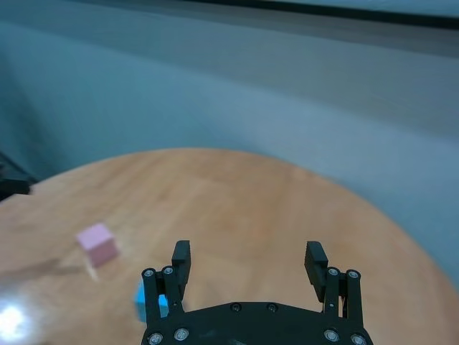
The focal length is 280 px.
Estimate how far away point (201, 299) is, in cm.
28.9
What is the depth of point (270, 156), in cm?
53.5
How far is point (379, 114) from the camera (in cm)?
39.0
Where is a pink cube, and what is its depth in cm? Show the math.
Location: (96, 240)
Endpoints: (89, 227), (108, 260)
Span in pixels = √((108 - 89)² + (260 - 227)²) = 38 px
Actual span ≈ 4.3 cm
Depth = focal length · actual span / span in pixels = 280 · 4.3 / 38 = 31.7 cm
